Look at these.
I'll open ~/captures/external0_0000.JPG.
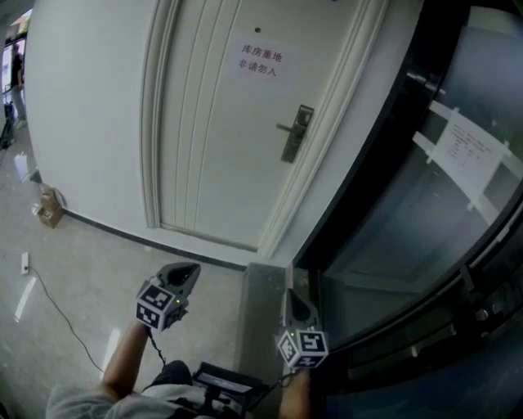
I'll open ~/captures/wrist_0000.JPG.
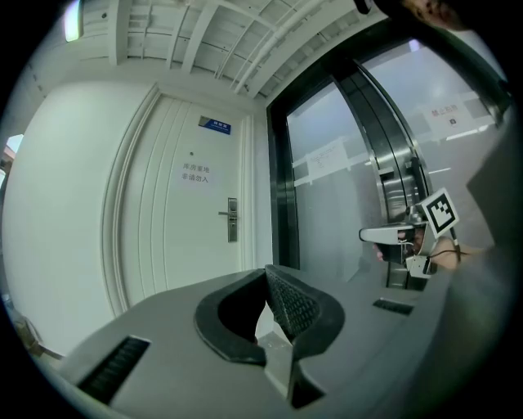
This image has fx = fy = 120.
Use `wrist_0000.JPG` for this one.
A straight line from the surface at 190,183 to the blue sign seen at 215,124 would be 62.9 cm long.
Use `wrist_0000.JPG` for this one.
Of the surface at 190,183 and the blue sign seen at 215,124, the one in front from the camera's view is the surface at 190,183.
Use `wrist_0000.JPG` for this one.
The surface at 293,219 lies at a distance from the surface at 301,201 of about 17.0 cm.
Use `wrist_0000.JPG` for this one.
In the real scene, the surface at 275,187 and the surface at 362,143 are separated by 78.7 cm, point to point.
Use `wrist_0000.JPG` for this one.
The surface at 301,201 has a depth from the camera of 104.2 cm.
